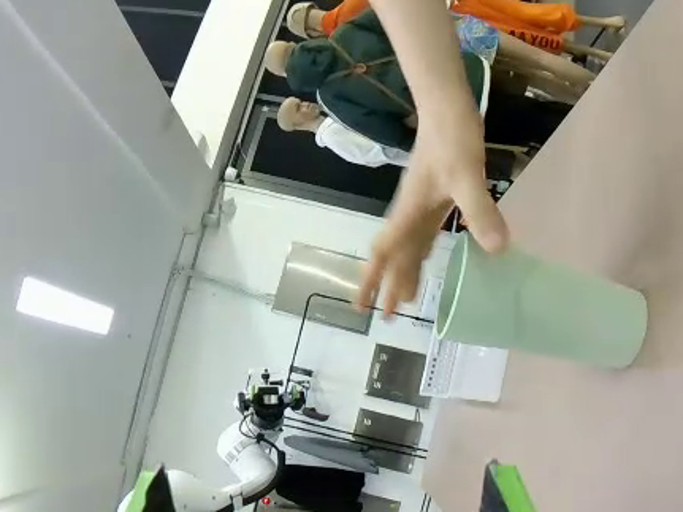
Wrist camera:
**Question:** I'm wondering whether the pale mint tumbler is less wide than 50 mm. True or false?
**Answer:** false

